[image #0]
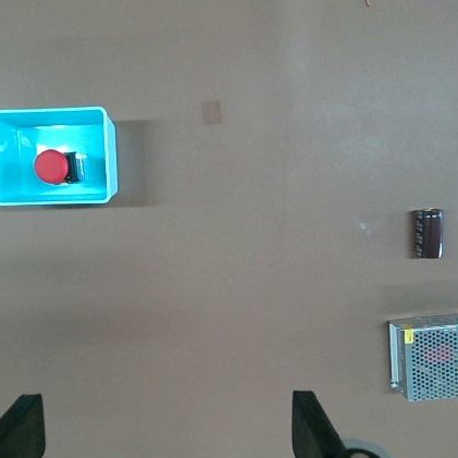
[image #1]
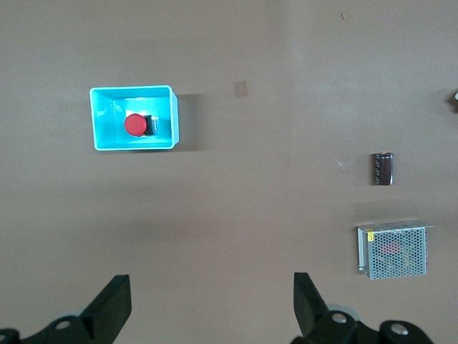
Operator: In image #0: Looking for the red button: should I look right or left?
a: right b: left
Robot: b
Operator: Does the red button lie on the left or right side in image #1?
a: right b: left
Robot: b
